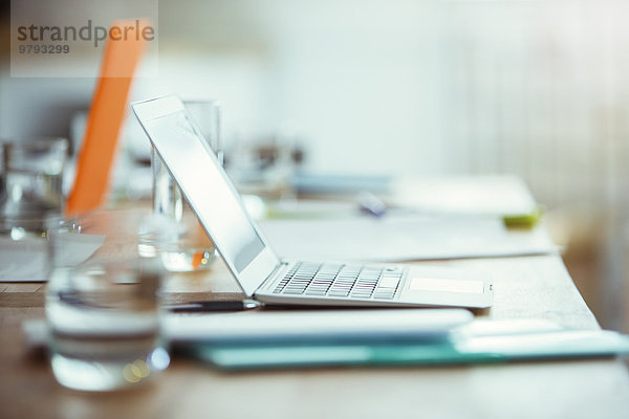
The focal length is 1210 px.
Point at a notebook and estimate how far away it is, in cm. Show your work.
Location: (263, 256)
Edges: (131, 105), (486, 306)
Span in pixels = √((486 − 131)² + (306 − 105)²) = 408 px
Physical span ≈ 34.6 cm
Depth = focal length × physical span / span in pixels = 1210 × 34.6 / 408 = 102.6 cm
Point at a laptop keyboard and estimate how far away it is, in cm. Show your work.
Location: (341, 281)
Edges: (280, 281), (400, 281)
Span in pixels = 400 − 280 = 120 px
Physical span ≈ 10.2 cm
Depth = focal length × physical span / span in pixels = 1210 × 10.2 / 120 = 102.8 cm
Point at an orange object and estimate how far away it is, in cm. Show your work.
Location: (105, 118)
Edges: (80, 213), (132, 20)
Span in pixels = √((132 − 80)² + (213 − 20)²) = 200 px
Physical span ≈ 22.8 cm
Depth = focal length × physical span / span in pixels = 1210 × 22.8 / 200 = 137.9 cm
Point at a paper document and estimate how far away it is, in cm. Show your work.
Location: (403, 238)
Edges: (266, 236), (554, 244)
Span in pixels = √((554 − 266)² + (244 − 236)²) = 288 px
Physical span ≈ 31.2 cm
Depth = focal length × physical span / span in pixels = 1210 × 31.2 / 288 = 131.1 cm
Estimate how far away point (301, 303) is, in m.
0.97
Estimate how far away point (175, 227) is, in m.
1.14
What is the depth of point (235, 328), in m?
0.85
